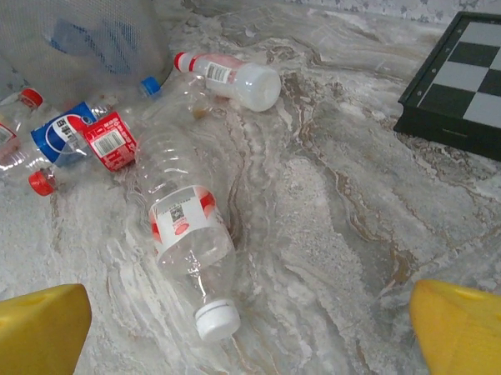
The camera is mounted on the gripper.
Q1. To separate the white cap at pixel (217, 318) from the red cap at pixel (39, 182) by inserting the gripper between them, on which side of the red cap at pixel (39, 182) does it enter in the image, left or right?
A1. Right

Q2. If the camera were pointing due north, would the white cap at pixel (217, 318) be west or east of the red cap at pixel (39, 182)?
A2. East

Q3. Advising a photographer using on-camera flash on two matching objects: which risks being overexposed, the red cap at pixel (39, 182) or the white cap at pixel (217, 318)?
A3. The white cap

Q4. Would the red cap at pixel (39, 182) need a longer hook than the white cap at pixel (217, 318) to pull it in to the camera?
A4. Yes

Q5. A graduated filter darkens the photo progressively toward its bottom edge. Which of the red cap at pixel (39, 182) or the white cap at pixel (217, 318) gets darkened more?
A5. The white cap

